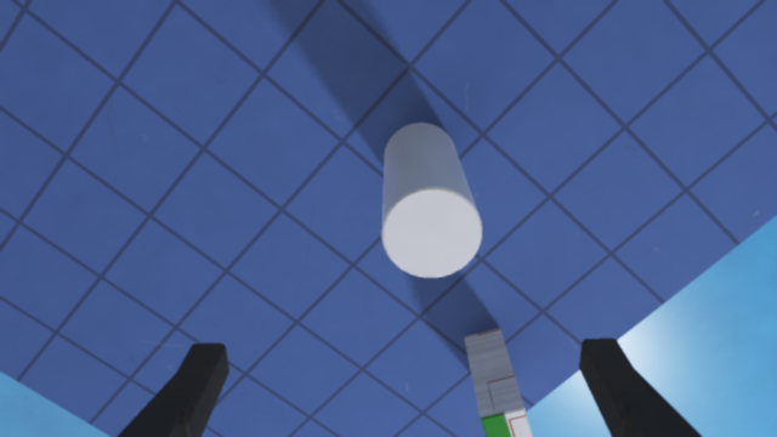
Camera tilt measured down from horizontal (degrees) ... 66 degrees
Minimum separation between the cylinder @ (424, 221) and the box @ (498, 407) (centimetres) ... 9.0 cm
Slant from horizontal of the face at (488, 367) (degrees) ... 90 degrees
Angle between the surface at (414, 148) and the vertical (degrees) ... 0 degrees
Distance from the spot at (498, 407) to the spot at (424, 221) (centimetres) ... 11.7 cm
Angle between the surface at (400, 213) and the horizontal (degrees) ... 1 degree
